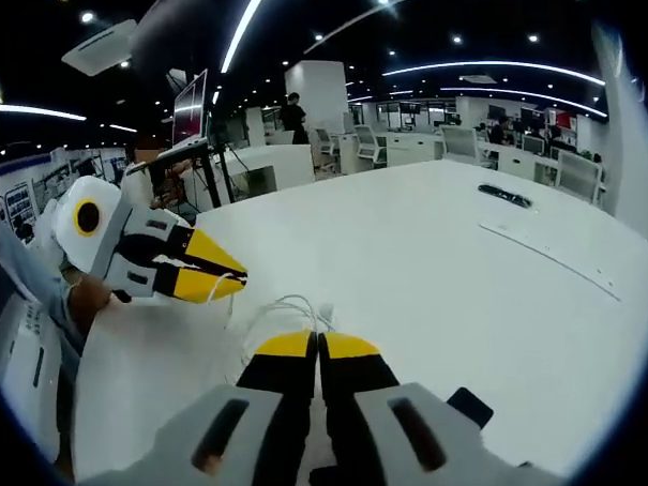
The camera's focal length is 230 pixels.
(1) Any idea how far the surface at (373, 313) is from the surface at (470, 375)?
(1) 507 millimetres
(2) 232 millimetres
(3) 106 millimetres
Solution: 3
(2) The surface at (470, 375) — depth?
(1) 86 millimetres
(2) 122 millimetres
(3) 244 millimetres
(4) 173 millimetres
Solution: 2
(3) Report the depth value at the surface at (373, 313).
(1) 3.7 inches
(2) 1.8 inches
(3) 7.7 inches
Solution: 3
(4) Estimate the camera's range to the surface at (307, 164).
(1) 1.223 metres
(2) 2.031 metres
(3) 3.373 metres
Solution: 2
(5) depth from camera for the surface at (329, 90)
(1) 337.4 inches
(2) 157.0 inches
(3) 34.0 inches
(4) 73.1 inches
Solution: 2
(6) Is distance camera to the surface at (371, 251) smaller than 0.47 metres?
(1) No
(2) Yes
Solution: 2
